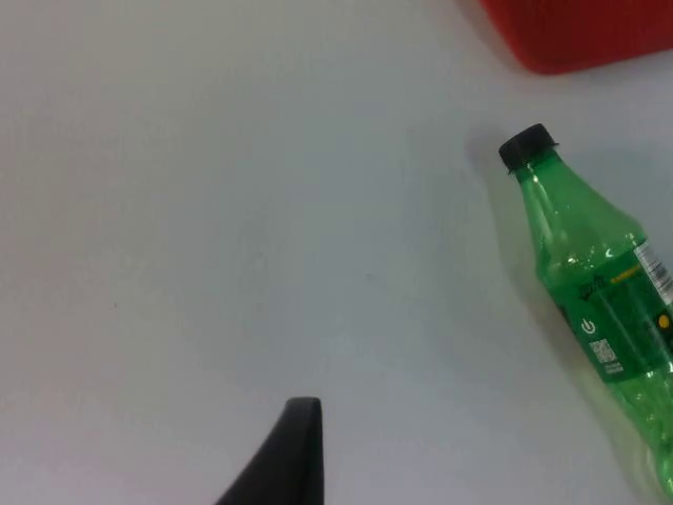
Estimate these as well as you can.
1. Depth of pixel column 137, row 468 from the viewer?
roughly 34.1cm
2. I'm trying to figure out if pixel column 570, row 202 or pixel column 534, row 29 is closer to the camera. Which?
pixel column 570, row 202
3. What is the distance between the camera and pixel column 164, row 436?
roughly 34.6cm
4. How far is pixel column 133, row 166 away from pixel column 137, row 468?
roughly 16.7cm
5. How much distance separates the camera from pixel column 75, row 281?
roughly 35.5cm
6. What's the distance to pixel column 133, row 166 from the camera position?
roughly 37.3cm
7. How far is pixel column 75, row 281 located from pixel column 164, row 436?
roughly 9.7cm
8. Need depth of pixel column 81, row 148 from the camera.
roughly 37.1cm
